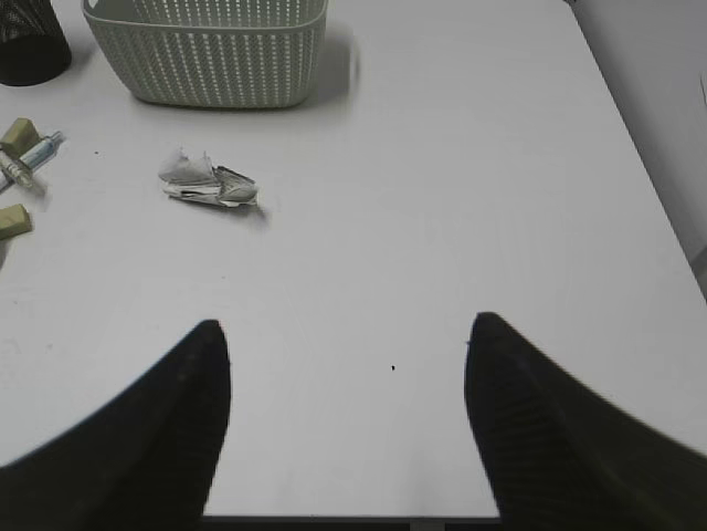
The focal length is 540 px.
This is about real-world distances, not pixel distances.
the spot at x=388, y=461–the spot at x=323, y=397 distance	6 centimeters
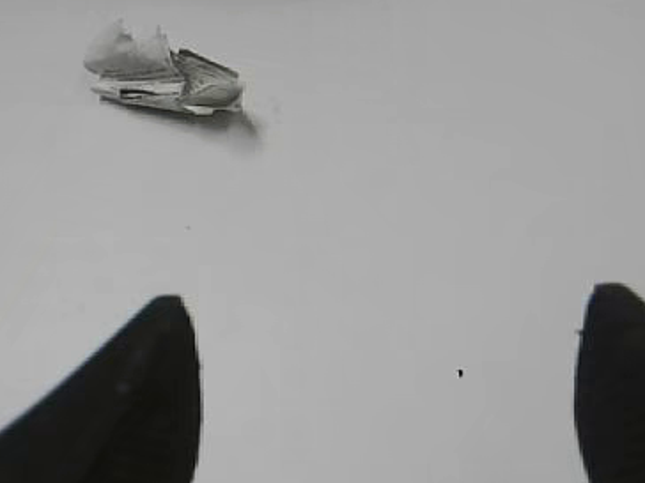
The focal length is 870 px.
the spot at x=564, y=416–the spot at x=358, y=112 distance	18 centimeters
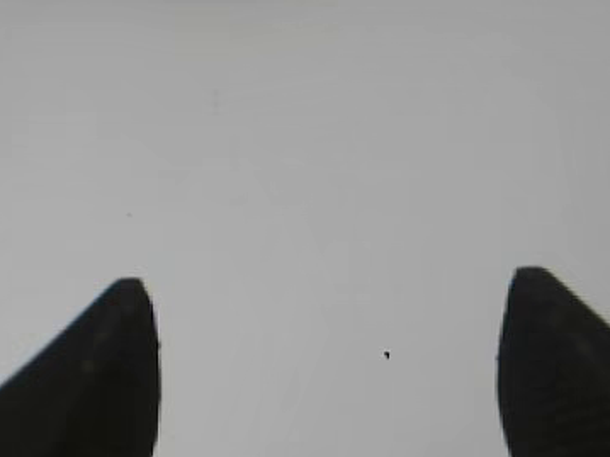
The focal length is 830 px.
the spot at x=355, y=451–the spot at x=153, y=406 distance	24 centimeters
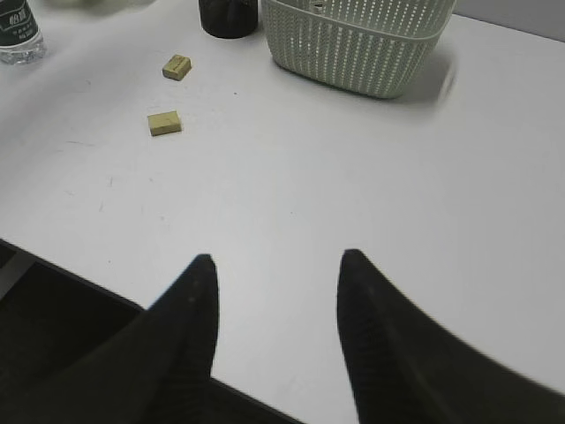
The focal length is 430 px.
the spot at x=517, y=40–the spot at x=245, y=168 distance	42 centimeters
